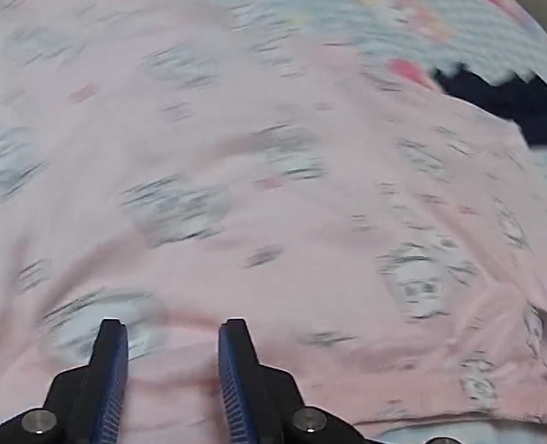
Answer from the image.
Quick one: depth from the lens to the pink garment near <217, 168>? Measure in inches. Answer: It's about 8.6 inches away.
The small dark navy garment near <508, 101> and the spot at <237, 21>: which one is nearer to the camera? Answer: The spot at <237, 21> is in front.
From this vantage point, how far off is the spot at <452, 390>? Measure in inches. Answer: Its depth is about 8.1 inches.
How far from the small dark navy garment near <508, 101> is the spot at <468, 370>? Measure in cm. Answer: 43.1 centimetres
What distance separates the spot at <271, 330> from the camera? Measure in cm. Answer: The depth is 17.7 centimetres.
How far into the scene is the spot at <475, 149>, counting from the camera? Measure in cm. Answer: The camera is 38.0 centimetres from the spot at <475, 149>.
